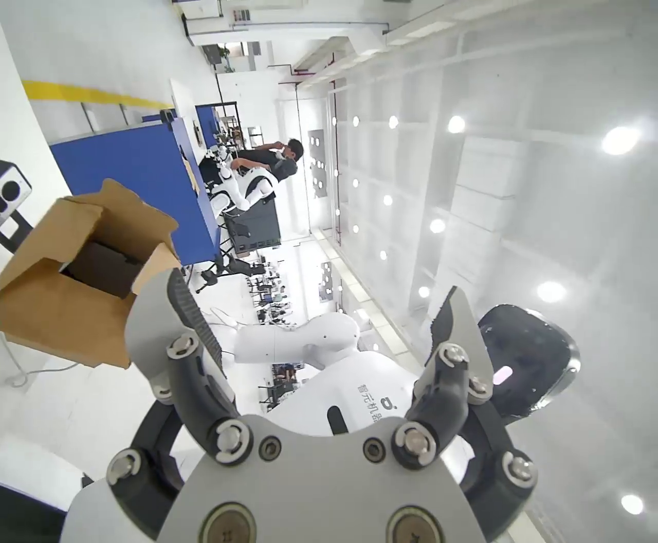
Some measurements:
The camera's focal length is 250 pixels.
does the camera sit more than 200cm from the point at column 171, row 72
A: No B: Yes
B
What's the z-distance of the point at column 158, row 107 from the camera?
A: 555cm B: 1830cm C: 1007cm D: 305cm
D
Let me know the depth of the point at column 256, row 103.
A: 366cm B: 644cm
B
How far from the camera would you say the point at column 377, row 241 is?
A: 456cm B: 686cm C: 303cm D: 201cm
B
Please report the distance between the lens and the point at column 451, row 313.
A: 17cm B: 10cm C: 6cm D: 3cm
B
